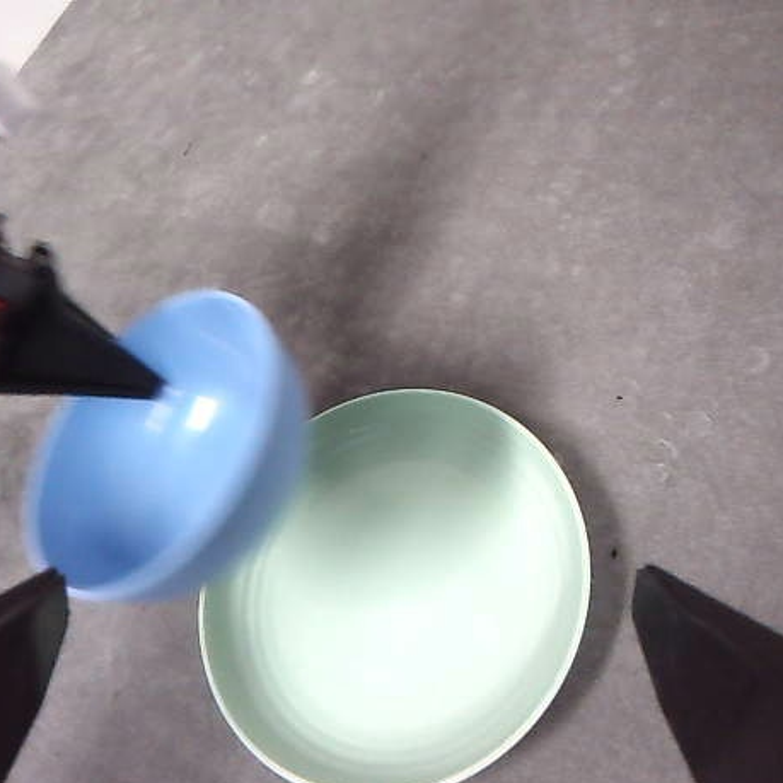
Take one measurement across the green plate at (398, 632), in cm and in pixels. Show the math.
True size ≈ 19.3 cm
Edge pixels: (290, 779), (519, 425)
Size in the image = √((519 − 290)² + (779 − 425)²) = 422 px
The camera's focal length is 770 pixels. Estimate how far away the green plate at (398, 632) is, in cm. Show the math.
Distance = focal length × true size ÷ size in the image = 770 × 19.3 ÷ 422 = 35.2 cm
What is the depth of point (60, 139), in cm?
75.2
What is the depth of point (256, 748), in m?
0.353
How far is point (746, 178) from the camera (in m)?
0.421
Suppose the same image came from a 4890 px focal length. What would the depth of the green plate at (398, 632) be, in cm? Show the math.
Distance = focal length × true size ÷ size in the image = 4890 × 19.3 ÷ 422 = 223.6 cm
